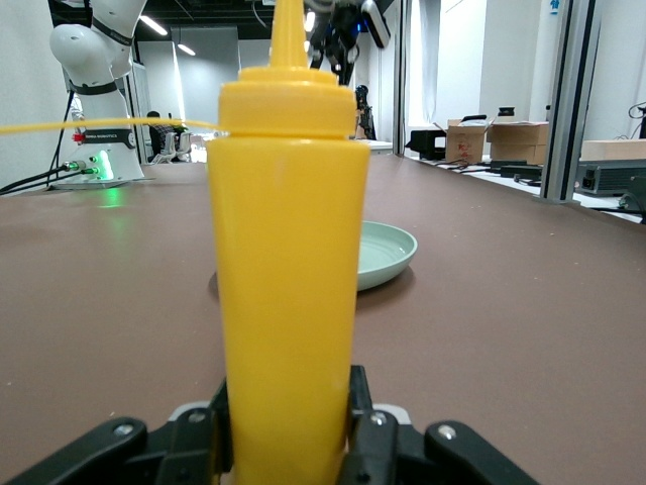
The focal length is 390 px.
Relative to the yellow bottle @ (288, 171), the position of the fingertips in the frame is lower.
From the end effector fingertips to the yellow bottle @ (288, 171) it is 0.112 meters.
